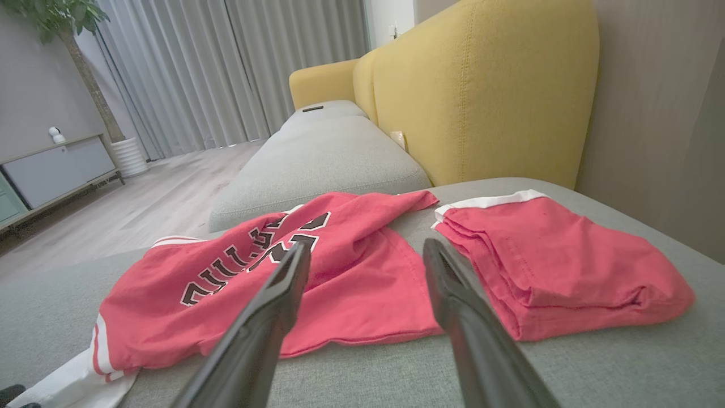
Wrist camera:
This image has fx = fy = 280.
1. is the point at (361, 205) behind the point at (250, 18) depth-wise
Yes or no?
no
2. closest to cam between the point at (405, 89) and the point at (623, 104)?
the point at (623, 104)
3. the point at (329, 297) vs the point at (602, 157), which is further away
the point at (602, 157)
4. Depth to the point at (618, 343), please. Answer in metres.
0.188 m
